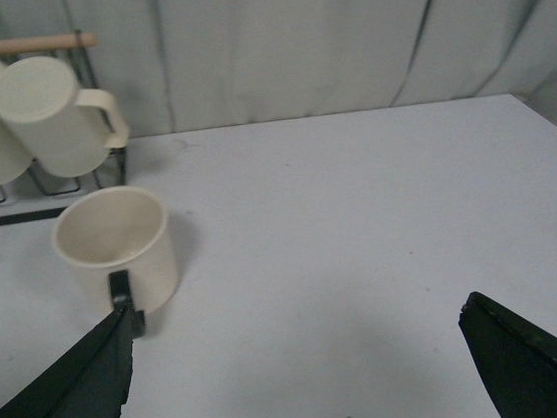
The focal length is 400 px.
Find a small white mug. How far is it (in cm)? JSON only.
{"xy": [125, 212], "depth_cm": 38.9}
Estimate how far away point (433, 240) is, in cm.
43.4
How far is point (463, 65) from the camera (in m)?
0.589
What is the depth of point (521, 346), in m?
0.079
